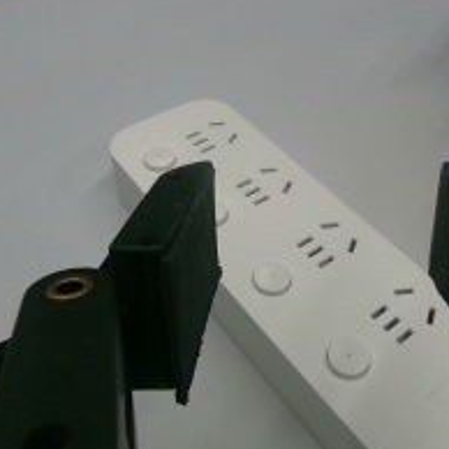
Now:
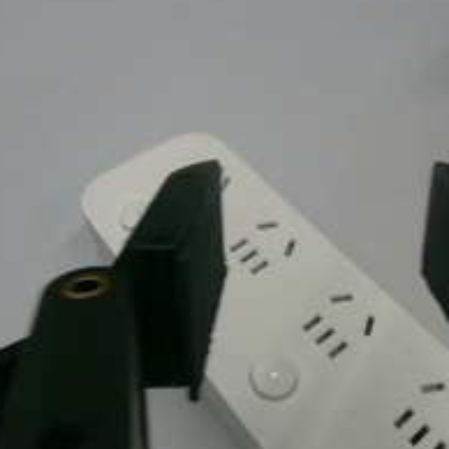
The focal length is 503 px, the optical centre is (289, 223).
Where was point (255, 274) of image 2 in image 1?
[258, 205]
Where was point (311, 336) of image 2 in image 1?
[303, 251]
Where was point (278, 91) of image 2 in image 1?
[277, 79]
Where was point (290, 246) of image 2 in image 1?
[287, 186]
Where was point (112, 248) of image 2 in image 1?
[140, 186]
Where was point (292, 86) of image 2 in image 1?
[290, 76]
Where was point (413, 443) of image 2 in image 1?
[386, 329]
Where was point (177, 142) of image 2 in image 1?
[191, 105]
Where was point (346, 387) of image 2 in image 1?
[332, 288]
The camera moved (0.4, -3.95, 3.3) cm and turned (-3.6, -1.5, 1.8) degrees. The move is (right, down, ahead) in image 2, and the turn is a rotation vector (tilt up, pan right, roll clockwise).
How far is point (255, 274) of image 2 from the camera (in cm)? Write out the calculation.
In image 1: (258, 205)
Lens distortion: small
Without the rotation = (258, 205) rotated by (3.6, 1.5, -1.8) degrees = (270, 174)
Shift in y = 174 − 274 = -100 px
Pixels from centre = 174 − 223 = -49 px
Depth = (focal length × move down − pixels from centre × move ahead) ÷ shift = (503 × (-3.95) − (-49) × 3.3) ÷ (-100) = (-1986.85 − (-161.7)) ÷ (-100) = -1825.15 ÷ (-100) = 18.3 cm
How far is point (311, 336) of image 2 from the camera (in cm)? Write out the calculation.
In image 1: (303, 251)
Lens distortion: small
Without the rotation = (303, 251) rotated by (3.6, 1.5, -1.8) degrees = (317, 219)
Shift in y = 219 − 336 = -117 px
Pixels from centre = 219 − 223 = -4 px
Depth = (focal length × move down − pixels from centre × move ahead) ÷ shift = (503 × (-3.95) − (-4) × 3.3) ÷ (-117) = (-1986.85 − (-13.2)) ÷ (-117) = -1973.65 ÷ (-117) = 16.9 cm
